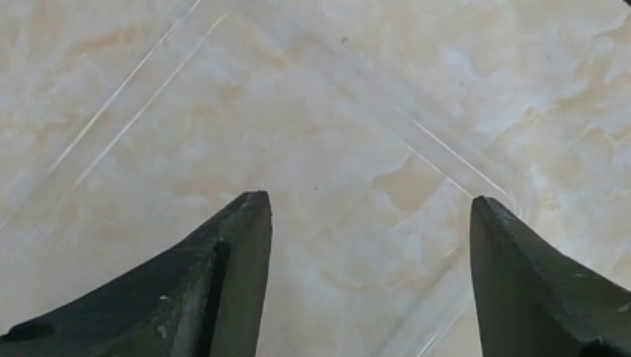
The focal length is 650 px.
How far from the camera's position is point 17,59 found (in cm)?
44.4

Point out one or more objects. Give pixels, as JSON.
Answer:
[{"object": "clear plastic sheet", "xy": [318, 70]}]

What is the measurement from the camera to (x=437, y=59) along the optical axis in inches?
14.74

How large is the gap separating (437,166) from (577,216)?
0.263 feet

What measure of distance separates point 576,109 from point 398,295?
0.143 meters

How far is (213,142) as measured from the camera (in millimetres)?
400

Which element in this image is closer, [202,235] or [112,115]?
[202,235]

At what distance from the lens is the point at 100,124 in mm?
421

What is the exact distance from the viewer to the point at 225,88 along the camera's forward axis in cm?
40.4

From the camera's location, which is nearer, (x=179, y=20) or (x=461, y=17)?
(x=461, y=17)

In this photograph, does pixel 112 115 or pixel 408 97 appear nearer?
pixel 408 97

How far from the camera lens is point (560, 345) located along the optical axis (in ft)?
0.247

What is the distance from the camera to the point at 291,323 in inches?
14.66

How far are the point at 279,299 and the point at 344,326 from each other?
4.0 cm

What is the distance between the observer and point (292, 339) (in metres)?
0.371

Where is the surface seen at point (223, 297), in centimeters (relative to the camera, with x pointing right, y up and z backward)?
(-1.4, -1.8, -10.3)

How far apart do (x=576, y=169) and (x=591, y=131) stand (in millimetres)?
23

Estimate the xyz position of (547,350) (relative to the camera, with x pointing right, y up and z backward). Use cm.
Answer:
(2.9, -2.1, -8.1)
